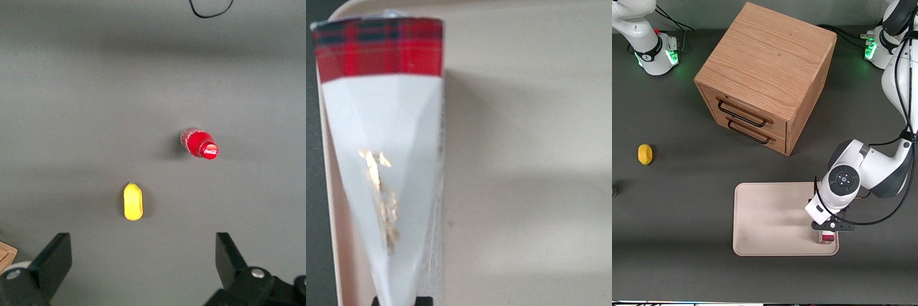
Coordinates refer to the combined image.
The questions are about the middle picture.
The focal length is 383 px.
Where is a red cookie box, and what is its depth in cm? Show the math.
Position in the image: (387, 177)
Edge pixels: (378, 17), (378, 299)
Apparent size = 299 - 17 = 282 px
Real size ≈ 8.7 cm
Depth = focal length · real size / apparent size = 383 · 8.7 / 282 = 11.8 cm
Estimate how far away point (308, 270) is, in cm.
23.5
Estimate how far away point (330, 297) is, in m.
0.237
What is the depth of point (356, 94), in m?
0.115
